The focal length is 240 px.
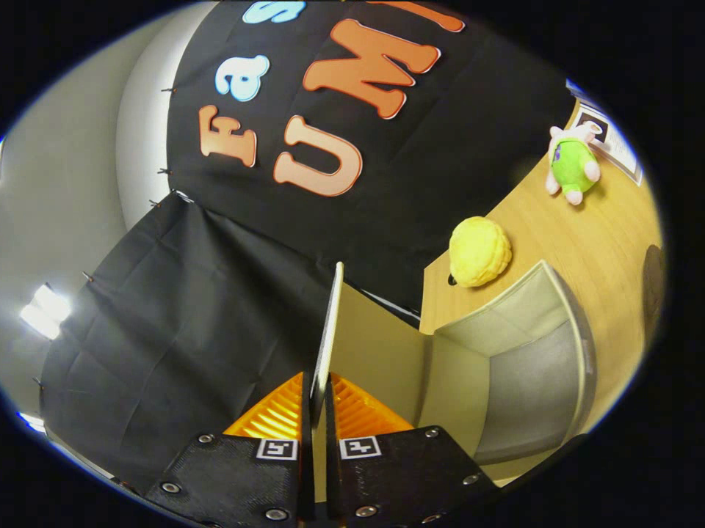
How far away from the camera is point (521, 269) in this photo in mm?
425

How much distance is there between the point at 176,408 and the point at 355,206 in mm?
1096

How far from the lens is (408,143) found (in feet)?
2.039

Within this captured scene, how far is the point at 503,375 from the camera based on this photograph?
1.005 feet

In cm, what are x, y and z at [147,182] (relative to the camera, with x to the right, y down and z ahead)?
(-127.0, -63.8, 103.1)

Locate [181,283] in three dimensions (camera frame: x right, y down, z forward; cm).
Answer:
(-69.4, 8.6, 80.0)

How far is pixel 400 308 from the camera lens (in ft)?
3.898

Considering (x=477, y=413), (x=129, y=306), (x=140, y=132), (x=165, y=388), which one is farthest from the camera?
(x=140, y=132)

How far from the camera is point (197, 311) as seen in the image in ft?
2.534

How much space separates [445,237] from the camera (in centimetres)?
84.8

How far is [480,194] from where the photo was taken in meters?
0.675

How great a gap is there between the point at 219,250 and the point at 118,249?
54.3 centimetres

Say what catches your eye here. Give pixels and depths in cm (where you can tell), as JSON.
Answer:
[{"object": "open storage box", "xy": [521, 367]}, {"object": "wooden table", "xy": [572, 235]}, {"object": "yellow plush toy", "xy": [480, 251], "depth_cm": 45.9}, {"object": "printed paper sheet", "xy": [609, 139]}]

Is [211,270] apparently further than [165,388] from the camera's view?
Yes

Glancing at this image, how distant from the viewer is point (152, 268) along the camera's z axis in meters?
0.773

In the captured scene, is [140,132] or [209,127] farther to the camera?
[140,132]

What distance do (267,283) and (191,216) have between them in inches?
22.50

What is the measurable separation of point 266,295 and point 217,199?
1.968 feet
